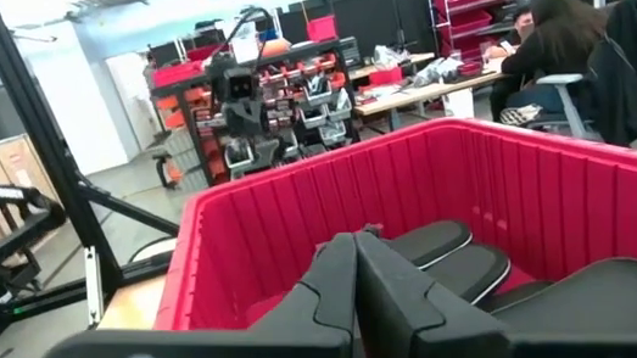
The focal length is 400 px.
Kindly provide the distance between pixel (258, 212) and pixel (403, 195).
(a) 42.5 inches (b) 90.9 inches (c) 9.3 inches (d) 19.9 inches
(c) 9.3 inches

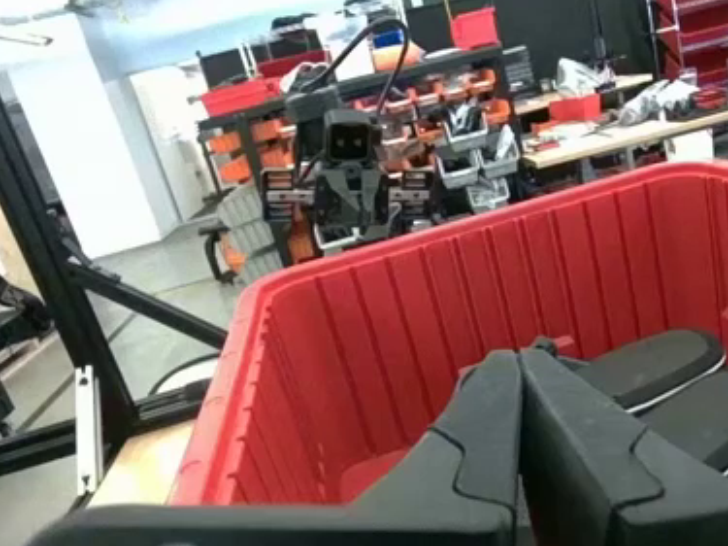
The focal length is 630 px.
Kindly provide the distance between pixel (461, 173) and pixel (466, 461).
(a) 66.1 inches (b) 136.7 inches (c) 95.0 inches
(c) 95.0 inches

